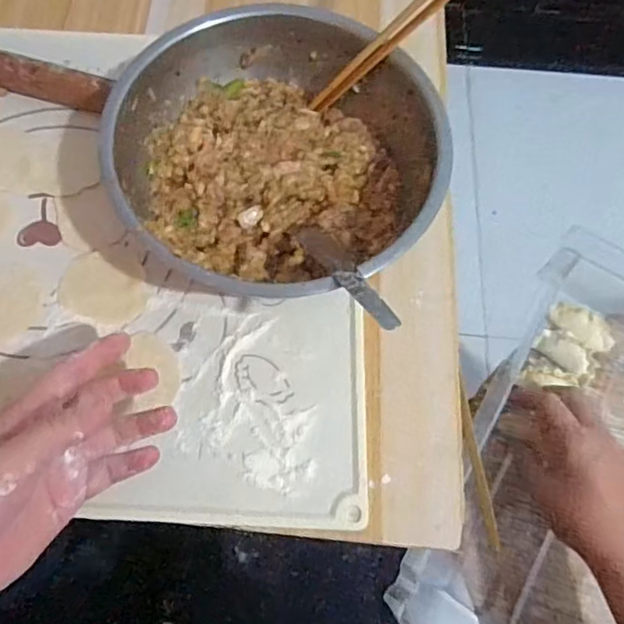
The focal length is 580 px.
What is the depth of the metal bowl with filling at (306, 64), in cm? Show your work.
Edge pixels: (98, 150), (452, 150)
Physical size ~ 26.0 cm
Size in pixels = 452 - 98 = 354 px
Depth = focal length * physical size / size in pixels = 580 * 26.0 / 354 = 42.6 cm
